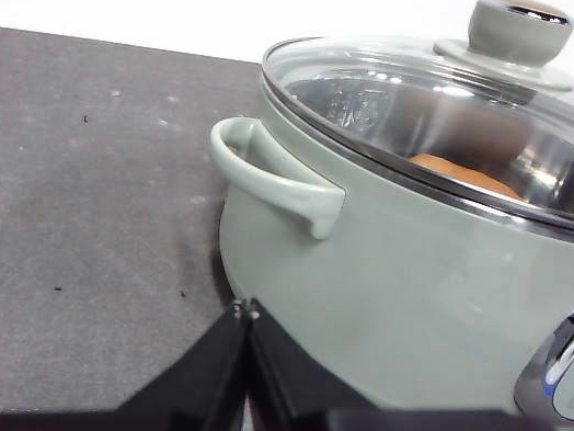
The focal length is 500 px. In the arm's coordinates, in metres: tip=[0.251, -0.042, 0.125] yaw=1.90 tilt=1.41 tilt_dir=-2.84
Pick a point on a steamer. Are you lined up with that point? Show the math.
Steamer: at (402, 280)
Spot straight below the gripper: below the image
Gap right in the image ≈ 0.062 m
Gap up in the image ≈ 0.049 m
Image right, in the arm's axes = (cos(yaw), sin(yaw)) = (cos(1.90), sin(1.90)) = (-0.323, 0.946)
Image up, in the arm's axes = (-sin(yaw), cos(yaw)) = (-0.946, -0.323)
Move = gap right × image right + gap up × image up = 0.062 × (-0.323, 0.946) + 0.049 × (-0.946, -0.323) = (-0.066, 0.043) m
New position = tip + move = (0.251, -0.042) + (-0.066, 0.043) = (0.185, 0.001) m
Distance to move = √((-0.066)² + 0.043²) = 0.079 m
Lined up (within 0.02 m)? 0.079 ≥ 0.02, so no
